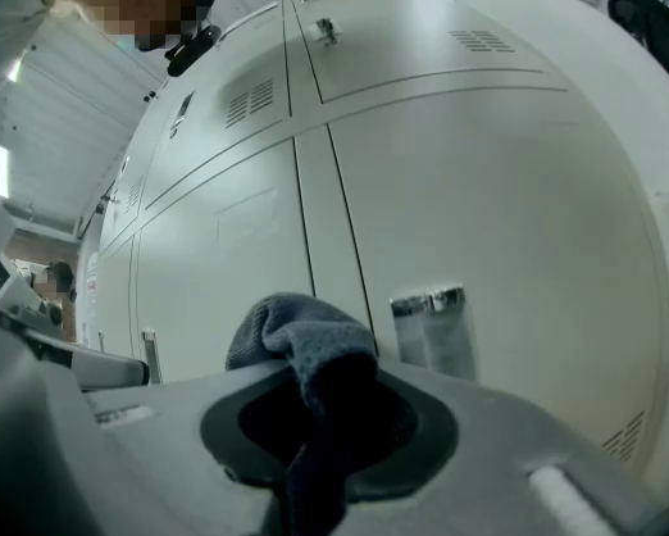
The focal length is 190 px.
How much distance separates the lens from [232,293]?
0.141m

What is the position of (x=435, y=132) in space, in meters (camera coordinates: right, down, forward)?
(0.072, -0.096, 0.111)

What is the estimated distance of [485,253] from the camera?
9.5 centimetres

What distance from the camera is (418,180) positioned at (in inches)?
4.37

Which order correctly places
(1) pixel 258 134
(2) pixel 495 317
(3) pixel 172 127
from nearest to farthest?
(2) pixel 495 317 < (1) pixel 258 134 < (3) pixel 172 127

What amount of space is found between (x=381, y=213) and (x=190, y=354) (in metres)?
0.202

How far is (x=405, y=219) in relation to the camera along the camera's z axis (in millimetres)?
111

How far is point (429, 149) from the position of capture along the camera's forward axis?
0.111m

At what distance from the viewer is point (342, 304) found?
115 mm

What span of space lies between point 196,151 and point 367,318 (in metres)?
0.276

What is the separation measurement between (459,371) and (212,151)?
0.979 feet

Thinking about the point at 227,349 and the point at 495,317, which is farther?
the point at 227,349

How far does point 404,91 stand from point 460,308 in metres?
0.173

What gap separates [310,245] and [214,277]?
9.1cm

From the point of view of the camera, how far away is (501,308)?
0.089m

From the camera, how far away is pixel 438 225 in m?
0.105

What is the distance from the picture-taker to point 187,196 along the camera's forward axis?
0.589ft

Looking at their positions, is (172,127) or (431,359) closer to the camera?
(431,359)

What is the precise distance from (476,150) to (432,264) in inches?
3.45

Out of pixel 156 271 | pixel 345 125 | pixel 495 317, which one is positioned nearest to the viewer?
pixel 495 317

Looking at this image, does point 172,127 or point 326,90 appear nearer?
point 326,90

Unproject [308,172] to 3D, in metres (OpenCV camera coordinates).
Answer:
(-0.020, -0.072, 0.135)

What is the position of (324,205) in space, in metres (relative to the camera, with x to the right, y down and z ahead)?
(-0.007, -0.042, 0.127)
